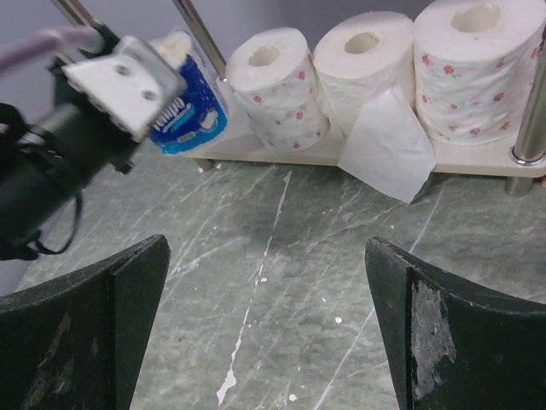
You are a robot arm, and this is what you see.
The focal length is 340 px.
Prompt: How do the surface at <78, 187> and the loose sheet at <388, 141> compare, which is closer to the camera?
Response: The surface at <78, 187> is the nearer one.

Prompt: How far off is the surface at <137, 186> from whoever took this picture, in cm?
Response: It's roughly 65.1 cm from the lens.

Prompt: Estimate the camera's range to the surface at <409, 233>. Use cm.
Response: It's roughly 40.1 cm from the lens.

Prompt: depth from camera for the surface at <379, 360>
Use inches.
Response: Its depth is about 13.5 in.

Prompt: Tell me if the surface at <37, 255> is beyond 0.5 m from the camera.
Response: No

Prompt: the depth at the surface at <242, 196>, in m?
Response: Somewhere near 0.535 m.

